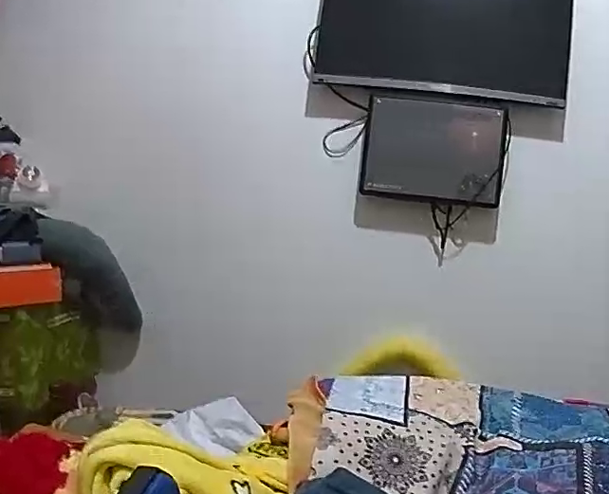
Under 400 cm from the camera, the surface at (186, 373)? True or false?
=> True
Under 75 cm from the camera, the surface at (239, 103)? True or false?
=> False
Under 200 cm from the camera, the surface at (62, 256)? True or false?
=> True
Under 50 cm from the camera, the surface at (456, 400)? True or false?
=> False
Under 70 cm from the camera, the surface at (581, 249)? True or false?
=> False
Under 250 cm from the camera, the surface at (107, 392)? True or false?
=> True
